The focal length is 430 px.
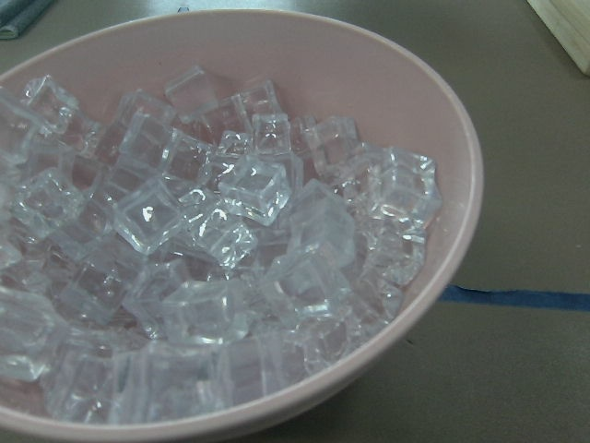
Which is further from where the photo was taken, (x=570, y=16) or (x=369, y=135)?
(x=570, y=16)

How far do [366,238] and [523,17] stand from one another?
356 millimetres

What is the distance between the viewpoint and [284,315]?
0.158 meters

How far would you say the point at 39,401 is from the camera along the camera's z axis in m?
0.121

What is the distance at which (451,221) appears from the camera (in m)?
0.143

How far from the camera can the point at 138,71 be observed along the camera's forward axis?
22.1 cm

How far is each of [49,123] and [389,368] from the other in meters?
0.189

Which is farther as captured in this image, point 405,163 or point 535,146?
point 535,146

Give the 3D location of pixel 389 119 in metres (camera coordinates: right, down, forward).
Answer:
(0.044, -0.049, 0.199)

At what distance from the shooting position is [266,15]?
21.4 centimetres

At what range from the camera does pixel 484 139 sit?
0.967 feet

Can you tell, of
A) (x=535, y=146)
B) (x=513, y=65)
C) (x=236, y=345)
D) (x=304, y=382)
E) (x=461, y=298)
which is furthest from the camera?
(x=513, y=65)

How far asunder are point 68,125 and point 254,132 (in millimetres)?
87

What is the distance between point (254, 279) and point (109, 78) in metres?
0.128

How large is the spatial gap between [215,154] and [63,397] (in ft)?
0.442

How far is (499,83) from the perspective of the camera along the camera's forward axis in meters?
0.336

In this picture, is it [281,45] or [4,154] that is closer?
[4,154]

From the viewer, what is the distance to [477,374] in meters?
0.193

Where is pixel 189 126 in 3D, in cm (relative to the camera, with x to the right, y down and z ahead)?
(-5.7, -5.2, 22.9)

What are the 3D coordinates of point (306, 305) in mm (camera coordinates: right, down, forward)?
(4, 30, 156)

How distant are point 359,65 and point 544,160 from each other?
6.15 inches

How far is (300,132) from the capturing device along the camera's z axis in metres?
0.225

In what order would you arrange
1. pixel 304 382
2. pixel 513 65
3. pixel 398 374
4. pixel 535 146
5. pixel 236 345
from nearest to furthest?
pixel 304 382 → pixel 236 345 → pixel 398 374 → pixel 535 146 → pixel 513 65
